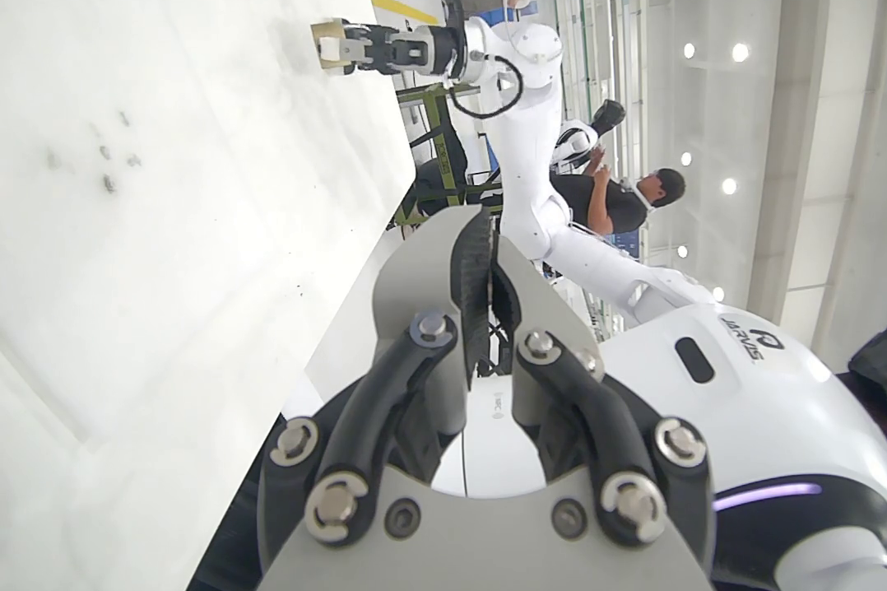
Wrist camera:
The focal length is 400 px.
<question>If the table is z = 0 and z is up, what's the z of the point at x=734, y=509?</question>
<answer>38.8 cm.</answer>
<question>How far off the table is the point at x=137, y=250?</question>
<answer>0.0 cm.</answer>
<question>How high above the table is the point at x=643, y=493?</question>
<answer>25.4 cm.</answer>
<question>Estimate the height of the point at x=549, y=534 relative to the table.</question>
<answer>23.9 cm.</answer>
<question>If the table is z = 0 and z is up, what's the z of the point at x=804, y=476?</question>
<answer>44.6 cm.</answer>
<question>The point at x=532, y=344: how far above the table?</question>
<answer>23.9 cm.</answer>
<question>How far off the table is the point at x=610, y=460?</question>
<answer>25.0 cm.</answer>
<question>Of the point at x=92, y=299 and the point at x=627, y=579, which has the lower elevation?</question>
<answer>The point at x=92, y=299.</answer>
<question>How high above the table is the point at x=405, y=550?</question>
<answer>21.9 cm.</answer>
